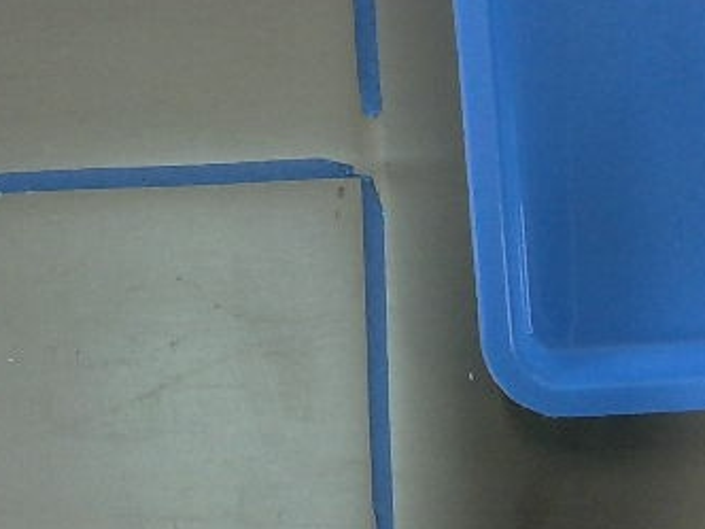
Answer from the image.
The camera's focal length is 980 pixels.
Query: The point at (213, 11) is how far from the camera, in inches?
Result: About 18.3 inches
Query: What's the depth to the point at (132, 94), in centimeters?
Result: About 47.3 centimeters
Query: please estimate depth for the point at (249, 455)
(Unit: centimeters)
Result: About 49.0 centimeters
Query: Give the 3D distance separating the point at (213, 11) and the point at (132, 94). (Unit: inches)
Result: About 2.2 inches
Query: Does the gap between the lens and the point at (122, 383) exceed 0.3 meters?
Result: Yes
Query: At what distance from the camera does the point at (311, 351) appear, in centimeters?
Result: About 48.1 centimeters
